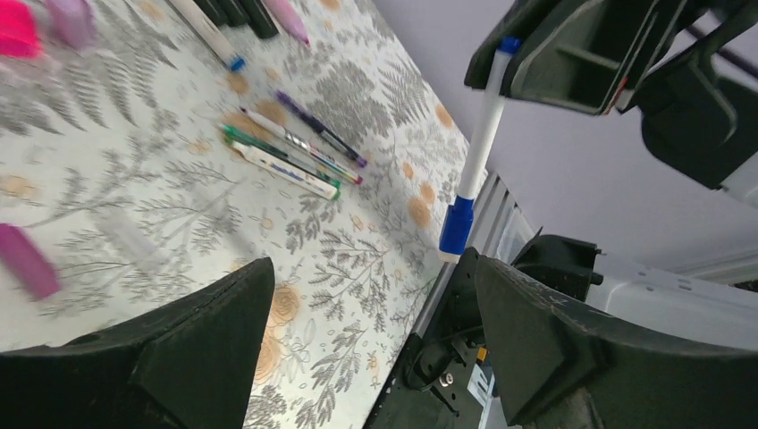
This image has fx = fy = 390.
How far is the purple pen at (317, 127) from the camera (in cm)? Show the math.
Real size: about 11.5 cm
Edges: (275, 91), (364, 166)
Size in the image = sqrt((364 - 275)^2 + (166 - 91)^2) = 116 px
Depth = focal length * real size / size in the image = 390 * 11.5 / 116 = 38.7 cm
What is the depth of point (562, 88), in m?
0.182
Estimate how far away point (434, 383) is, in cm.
35.7
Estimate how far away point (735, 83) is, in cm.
22.5
